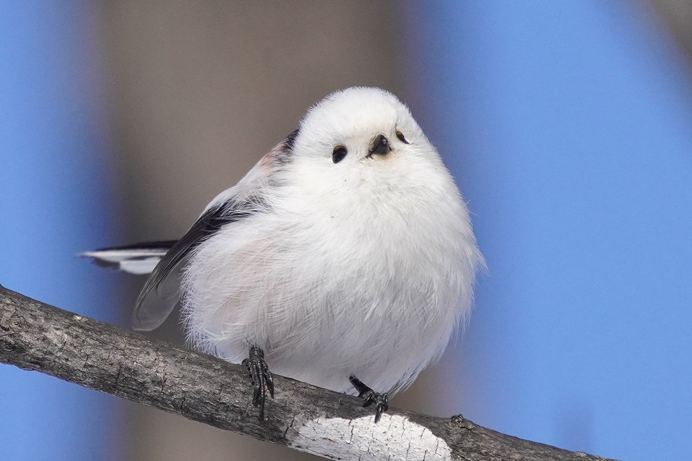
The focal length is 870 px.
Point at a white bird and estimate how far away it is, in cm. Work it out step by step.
Location: (323, 256)
Opposite edges: (135, 328), (459, 197)
Span in pixels = √((459 - 135)² + (328 - 197)²) = 349 px
Real span ≈ 7.2 cm
Distance from the camera = focal length × real span / span in pixels = 870 × 7.2 / 349 = 17.9 cm
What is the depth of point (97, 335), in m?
0.17
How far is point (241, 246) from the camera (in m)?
0.18
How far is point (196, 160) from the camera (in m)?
0.25
